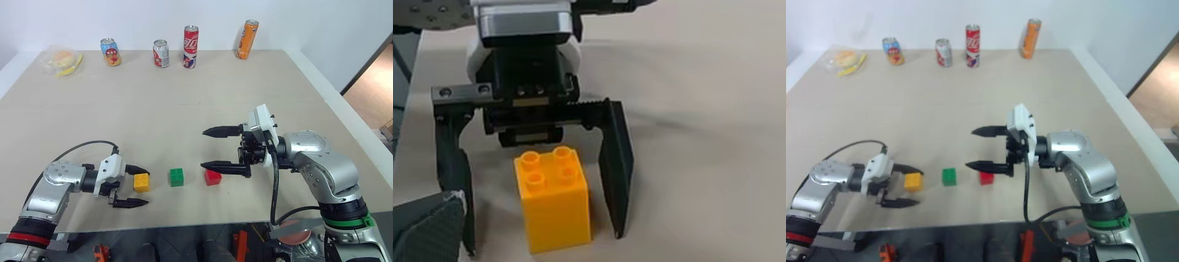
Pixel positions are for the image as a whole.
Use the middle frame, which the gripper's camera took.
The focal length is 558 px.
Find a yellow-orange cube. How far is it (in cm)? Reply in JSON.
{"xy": [550, 196], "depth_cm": 24.2}
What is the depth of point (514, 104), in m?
0.282
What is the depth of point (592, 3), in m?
0.286
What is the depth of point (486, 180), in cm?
31.2
